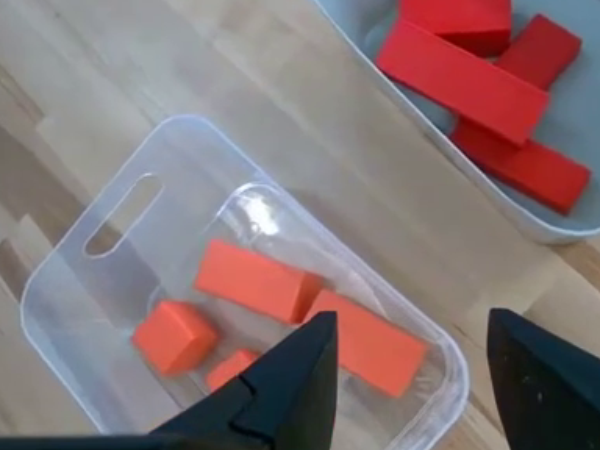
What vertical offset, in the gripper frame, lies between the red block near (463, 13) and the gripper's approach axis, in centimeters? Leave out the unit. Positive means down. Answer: -7.7
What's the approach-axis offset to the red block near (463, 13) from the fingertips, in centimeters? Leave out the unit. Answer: 21.3
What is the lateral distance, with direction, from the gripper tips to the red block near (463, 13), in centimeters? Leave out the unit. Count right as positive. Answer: 4.1
